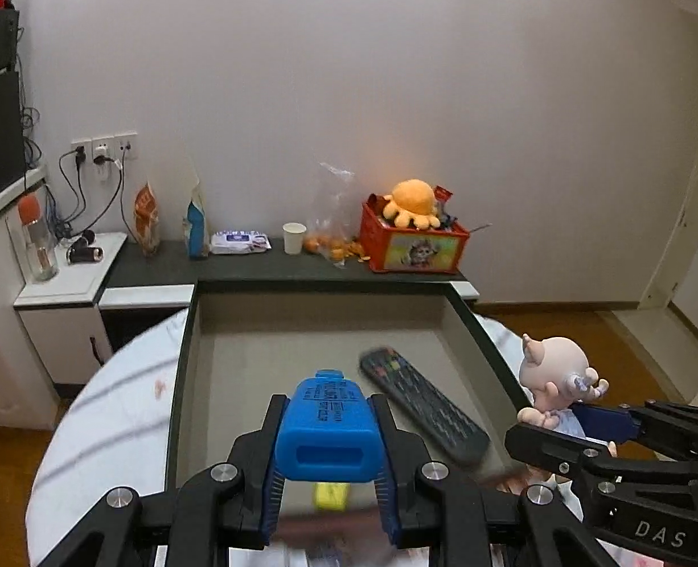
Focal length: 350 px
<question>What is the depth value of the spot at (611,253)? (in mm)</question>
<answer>Approx. 1802 mm.</answer>
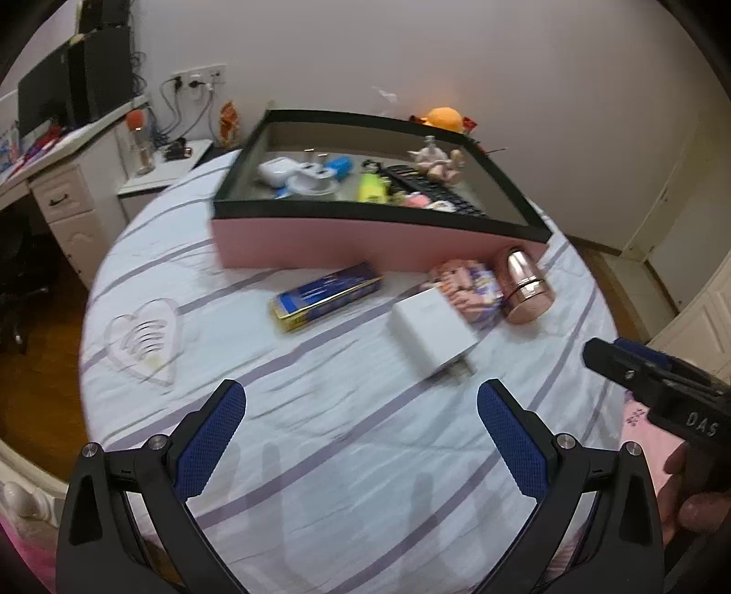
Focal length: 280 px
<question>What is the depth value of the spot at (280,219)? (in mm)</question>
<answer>Approx. 173 mm.</answer>
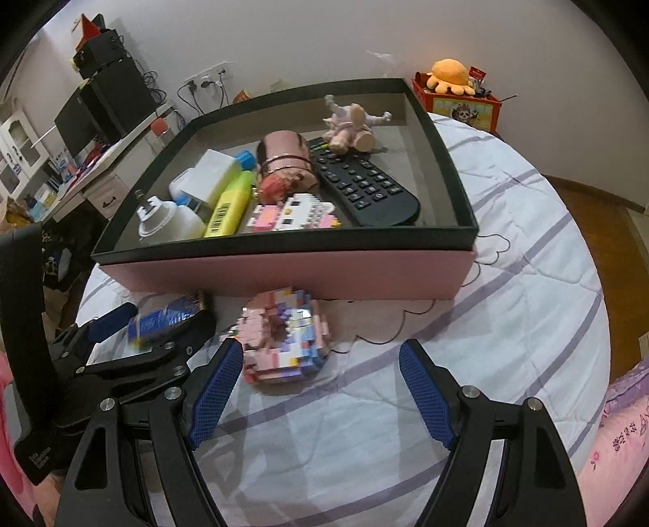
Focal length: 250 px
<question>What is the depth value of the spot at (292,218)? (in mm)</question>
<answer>Approx. 149 mm.</answer>
